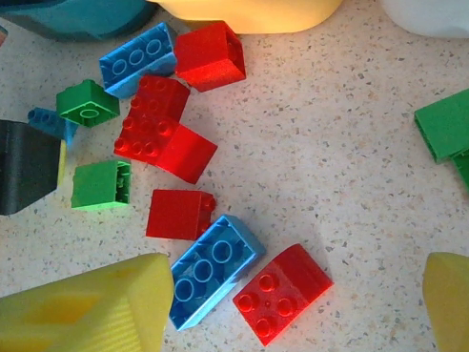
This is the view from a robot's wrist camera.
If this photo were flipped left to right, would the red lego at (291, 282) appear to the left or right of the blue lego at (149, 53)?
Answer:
Left
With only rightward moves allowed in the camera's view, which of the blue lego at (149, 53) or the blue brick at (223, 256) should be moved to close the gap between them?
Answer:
The blue lego
